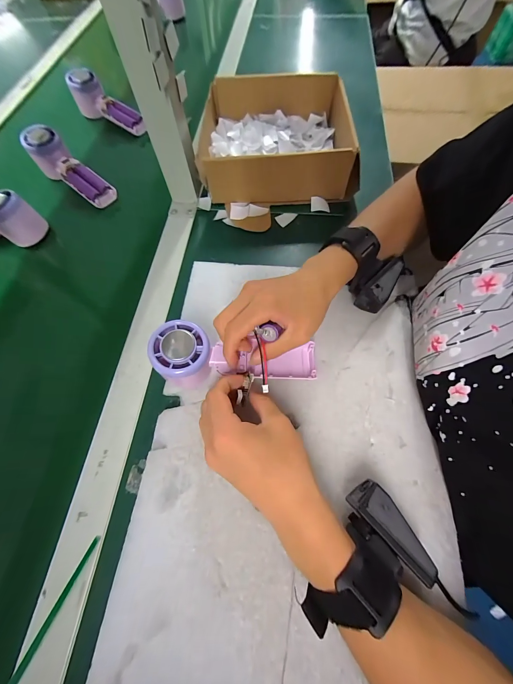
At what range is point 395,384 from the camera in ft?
0.904

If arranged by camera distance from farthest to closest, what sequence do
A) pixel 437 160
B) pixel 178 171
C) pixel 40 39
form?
pixel 40 39
pixel 178 171
pixel 437 160

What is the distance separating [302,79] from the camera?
426 millimetres

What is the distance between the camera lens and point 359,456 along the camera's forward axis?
0.254m

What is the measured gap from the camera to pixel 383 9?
1.042 metres

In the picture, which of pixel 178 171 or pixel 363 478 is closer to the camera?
pixel 363 478

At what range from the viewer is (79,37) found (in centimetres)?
60.0

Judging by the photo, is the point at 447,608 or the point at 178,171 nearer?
the point at 447,608

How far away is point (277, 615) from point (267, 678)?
37mm

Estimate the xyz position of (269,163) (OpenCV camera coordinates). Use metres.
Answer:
(0.017, -0.234, 0.350)

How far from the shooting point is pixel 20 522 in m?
0.423

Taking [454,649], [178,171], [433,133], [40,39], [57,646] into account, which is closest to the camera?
[454,649]

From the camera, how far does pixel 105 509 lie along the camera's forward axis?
0.826 ft

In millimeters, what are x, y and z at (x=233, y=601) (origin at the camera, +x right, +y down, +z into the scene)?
(-19, 207, 214)

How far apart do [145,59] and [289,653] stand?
524 mm

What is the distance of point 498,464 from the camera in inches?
7.30

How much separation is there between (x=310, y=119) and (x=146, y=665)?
699 millimetres

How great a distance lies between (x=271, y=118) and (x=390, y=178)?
24.8 cm

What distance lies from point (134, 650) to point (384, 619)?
0.187 meters

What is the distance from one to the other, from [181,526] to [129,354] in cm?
19.0

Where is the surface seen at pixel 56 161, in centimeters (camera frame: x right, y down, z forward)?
(-32.2, -28.9, 43.0)

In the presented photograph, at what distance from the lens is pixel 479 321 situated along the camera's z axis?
0.204 m

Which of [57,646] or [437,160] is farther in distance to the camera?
[437,160]
